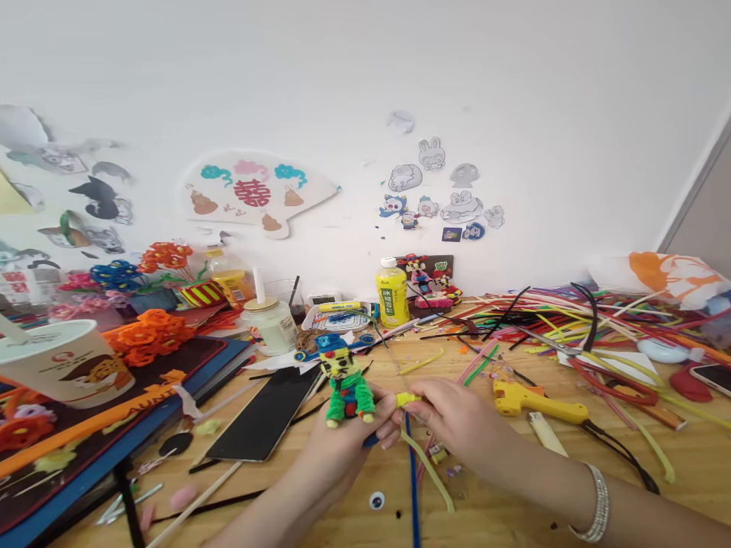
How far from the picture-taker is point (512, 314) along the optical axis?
0.462m

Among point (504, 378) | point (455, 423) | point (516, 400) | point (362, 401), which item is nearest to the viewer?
point (455, 423)

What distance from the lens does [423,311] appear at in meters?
0.537

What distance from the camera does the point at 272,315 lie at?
1.543 feet

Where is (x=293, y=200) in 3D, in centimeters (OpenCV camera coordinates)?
(-14.1, -20.4, 54.1)

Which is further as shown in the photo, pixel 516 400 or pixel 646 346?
pixel 646 346

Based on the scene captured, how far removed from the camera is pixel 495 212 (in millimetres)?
499

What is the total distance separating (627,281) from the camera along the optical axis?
0.459 m

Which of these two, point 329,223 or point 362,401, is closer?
point 362,401

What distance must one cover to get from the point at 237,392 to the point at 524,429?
16.59 inches

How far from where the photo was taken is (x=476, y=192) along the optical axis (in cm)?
48.2

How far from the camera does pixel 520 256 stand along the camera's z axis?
536 millimetres

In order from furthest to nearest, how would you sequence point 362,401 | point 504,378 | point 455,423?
point 504,378 → point 362,401 → point 455,423

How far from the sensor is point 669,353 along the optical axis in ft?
1.041

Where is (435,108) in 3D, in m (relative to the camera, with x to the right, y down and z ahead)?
(0.126, -0.393, 0.413)

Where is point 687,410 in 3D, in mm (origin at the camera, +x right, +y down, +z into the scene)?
(421, 240, 246)

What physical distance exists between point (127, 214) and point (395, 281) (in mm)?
596

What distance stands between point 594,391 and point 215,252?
2.569 ft

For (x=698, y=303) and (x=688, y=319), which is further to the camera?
(x=688, y=319)

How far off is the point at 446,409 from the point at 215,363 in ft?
1.401

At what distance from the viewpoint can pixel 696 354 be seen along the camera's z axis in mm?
298

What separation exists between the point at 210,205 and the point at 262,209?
10.5 centimetres

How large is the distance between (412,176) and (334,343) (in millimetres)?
446
